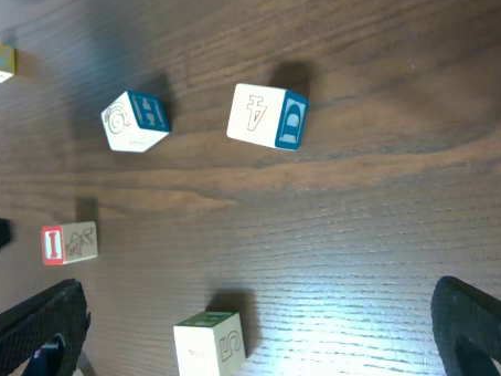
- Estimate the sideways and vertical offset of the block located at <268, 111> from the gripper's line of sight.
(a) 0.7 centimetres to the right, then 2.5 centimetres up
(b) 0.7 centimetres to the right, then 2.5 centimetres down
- (a)
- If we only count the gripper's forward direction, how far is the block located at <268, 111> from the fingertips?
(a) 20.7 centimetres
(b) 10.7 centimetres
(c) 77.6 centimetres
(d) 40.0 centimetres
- (b)
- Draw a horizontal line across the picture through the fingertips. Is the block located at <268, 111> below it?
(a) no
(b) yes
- (a)
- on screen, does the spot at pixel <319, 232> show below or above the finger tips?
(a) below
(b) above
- (b)
